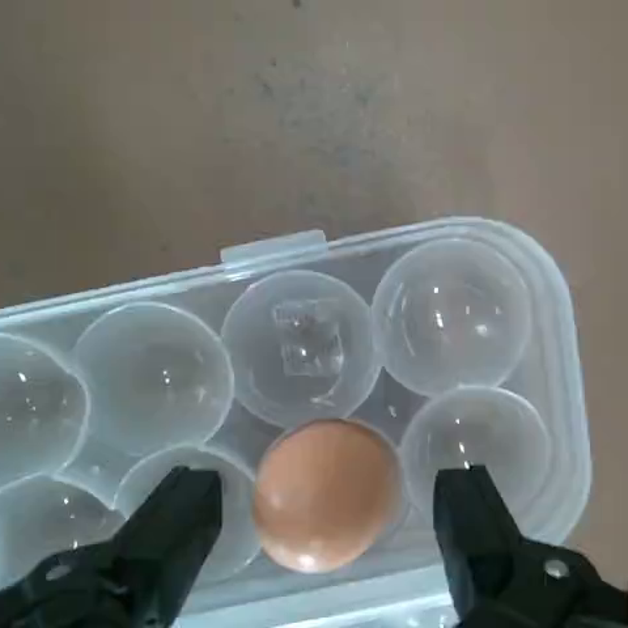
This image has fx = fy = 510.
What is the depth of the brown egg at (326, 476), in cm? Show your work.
Actual size ≈ 4.3 cm
Endpoints: (326, 420), (326, 571)
Size in pixels = 571 - 420 = 151 px
Distance = focal length · actual size / size in pixels = 510 · 4.3 / 151 = 14.5 cm
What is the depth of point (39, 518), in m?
0.170
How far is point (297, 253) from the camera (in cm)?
14.5
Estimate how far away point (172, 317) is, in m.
0.156
